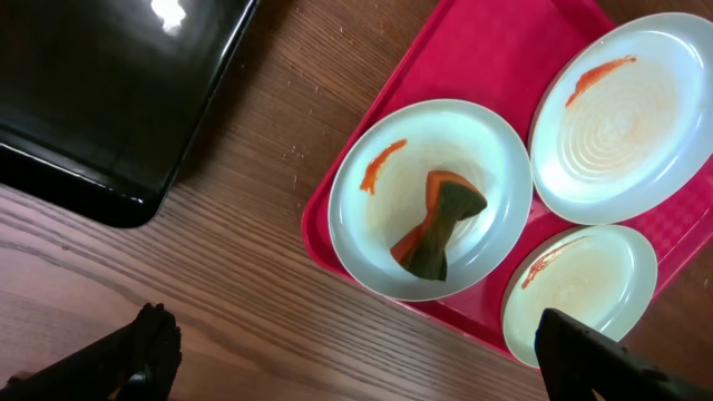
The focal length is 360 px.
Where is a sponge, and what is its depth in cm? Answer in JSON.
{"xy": [437, 217], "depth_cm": 31.2}
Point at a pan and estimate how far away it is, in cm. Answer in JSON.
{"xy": [113, 89], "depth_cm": 25.0}
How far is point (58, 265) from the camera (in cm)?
28.7
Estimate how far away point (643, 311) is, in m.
0.410
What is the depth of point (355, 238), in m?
0.327
